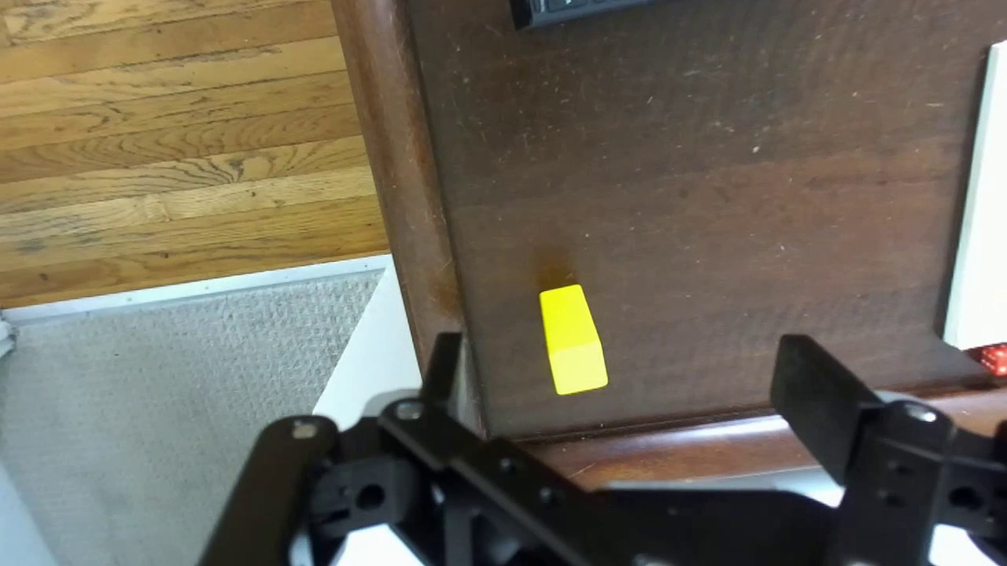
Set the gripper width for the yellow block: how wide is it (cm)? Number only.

2.7

